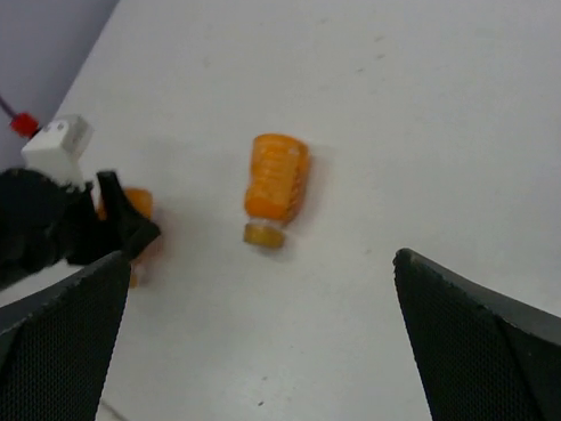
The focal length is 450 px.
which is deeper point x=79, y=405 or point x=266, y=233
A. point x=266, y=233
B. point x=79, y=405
A.
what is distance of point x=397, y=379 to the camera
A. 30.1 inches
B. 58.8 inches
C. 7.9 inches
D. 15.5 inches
D.
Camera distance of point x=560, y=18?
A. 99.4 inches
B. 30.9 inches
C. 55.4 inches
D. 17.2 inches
D.
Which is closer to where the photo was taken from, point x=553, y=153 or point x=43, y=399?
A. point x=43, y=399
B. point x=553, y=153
A.
